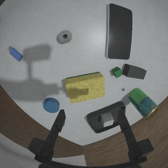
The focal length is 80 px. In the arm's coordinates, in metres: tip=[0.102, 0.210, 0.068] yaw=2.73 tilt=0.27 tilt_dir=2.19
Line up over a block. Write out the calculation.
Block: at (134, 71)
Where the gripper would land: (83, 87)
Offset right in the image ≈ 0.152 m
Offset up in the image ≈ 0.025 m
Image right, in the arm's axes = (cos(yaw), sin(yaw)) = (cos(2.73), sin(2.73)) = (-0.916, 0.400)
Image up, in the arm's axes = (-sin(yaw), cos(yaw)) = (-0.400, -0.916)
Move = offset right * image right + offset up * image up = 0.152 * (-0.916, 0.400) + 0.025 * (-0.400, -0.916) = (-0.149, 0.038) m
New position = tip + move = (0.102, 0.210) + (-0.149, 0.038) = (-0.047, 0.248) m
Distance to move = sqrt((-0.149)^2 + 0.038^2) = 0.154 m
Lined up to begin with (within 0.02 m)? 0.154 >= 0.02, so no
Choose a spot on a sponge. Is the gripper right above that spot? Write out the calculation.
Sponge: at (85, 87)
Where the gripper would land: (83, 87)
Offset right in the image ≈ 0.004 m
Offset up in the image ≈ 0.000 m
Image right, in the arm's axes = (cos(yaw), sin(yaw)) = (cos(2.73), sin(2.73)) = (-0.916, 0.400)
Image up, in the arm's axes = (-sin(yaw), cos(yaw)) = (-0.400, -0.916)
Move = offset right * image right + offset up * image up = 0.004 * (-0.916, 0.400) + 0.000 * (-0.400, -0.916) = (-0.004, 0.002) m
New position = tip + move = (0.102, 0.210) + (-0.004, 0.002) = (0.098, 0.212) m
Distance to move = sqrt((-0.004)^2 + 0.002^2) = 0.004 m
Lined up (within 0.02 m)? 0.004 < 0.02, so yes
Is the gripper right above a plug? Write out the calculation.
Plug: at (15, 53)
Where the gripper would land: (83, 87)
Offset right in the image ≈ -0.167 m
Offset up in the image ≈ 0.104 m
Image right, in the arm's axes = (cos(yaw), sin(yaw)) = (cos(2.73), sin(2.73)) = (-0.916, 0.400)
Image up, in the arm's axes = (-sin(yaw), cos(yaw)) = (-0.400, -0.916)
Move = offset right * image right + offset up * image up = -0.167 * (-0.916, 0.400) + 0.104 * (-0.400, -0.916) = (0.111, -0.162) m
New position = tip + move = (0.102, 0.210) + (0.111, -0.162) = (0.213, 0.048) m
Distance to move = sqrt(0.111^2 + (-0.162)^2) = 0.196 m
Lined up (within 0.02 m)? 0.196 >= 0.02, so no
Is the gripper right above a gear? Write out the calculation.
Gear: at (67, 39)
Where the gripper would land: (83, 87)
Offset right in the image ≈ -0.027 m
Offset up in the image ≈ 0.108 m
Image right, in the arm's axes = (cos(yaw), sin(yaw)) = (cos(2.73), sin(2.73)) = (-0.916, 0.400)
Image up, in the arm's axes = (-sin(yaw), cos(yaw)) = (-0.400, -0.916)
Move = offset right * image right + offset up * image up = -0.027 * (-0.916, 0.400) + 0.108 * (-0.400, -0.916) = (-0.018, -0.110) m
New position = tip + move = (0.102, 0.210) + (-0.018, -0.110) = (0.084, 0.100) m
Distance to move = sqrt((-0.018)^2 + (-0.110)^2) = 0.111 m
Lined up (within 0.02 m)? 0.111 >= 0.02, so no
